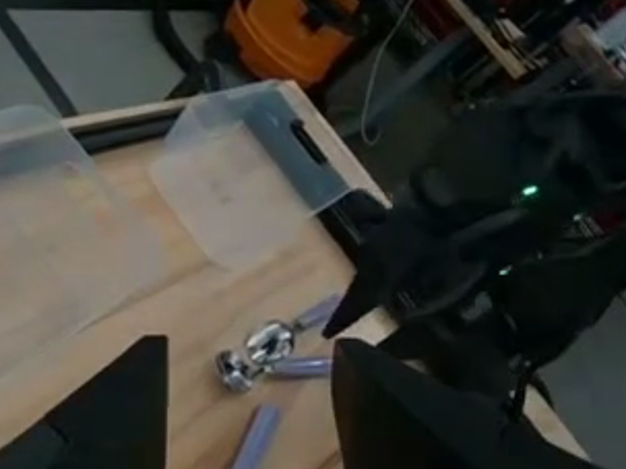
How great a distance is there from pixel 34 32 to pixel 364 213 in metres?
1.636

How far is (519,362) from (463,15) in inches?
84.08

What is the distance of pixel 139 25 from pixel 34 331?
228.8 cm

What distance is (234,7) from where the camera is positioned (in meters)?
2.700

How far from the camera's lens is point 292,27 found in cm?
261.4

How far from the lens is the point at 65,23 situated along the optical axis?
2145mm

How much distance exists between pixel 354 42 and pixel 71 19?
113.2 centimetres

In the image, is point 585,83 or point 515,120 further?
point 585,83

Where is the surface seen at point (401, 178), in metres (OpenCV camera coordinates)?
(0.391, -0.255, 3.208)

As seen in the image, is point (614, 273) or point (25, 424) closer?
point (25, 424)

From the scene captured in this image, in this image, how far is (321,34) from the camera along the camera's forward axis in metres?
2.640

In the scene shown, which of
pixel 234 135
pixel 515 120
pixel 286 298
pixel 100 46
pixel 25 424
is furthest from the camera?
pixel 100 46

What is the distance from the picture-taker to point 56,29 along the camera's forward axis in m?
2.085

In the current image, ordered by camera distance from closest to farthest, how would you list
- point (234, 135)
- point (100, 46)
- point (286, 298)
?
point (286, 298) < point (234, 135) < point (100, 46)

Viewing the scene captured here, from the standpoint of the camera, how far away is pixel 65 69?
6.567 ft

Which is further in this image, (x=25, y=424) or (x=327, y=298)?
(x=327, y=298)

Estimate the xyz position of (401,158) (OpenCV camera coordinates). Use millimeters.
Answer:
(408, -365, 3351)

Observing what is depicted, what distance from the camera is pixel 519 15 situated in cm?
284.7

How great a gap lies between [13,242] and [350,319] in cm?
26.6

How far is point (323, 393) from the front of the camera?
596mm

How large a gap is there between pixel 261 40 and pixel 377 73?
0.702 metres

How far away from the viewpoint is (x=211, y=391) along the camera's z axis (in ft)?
1.633

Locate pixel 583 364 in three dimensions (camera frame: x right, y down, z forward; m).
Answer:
(1.307, 0.645, 3.533)
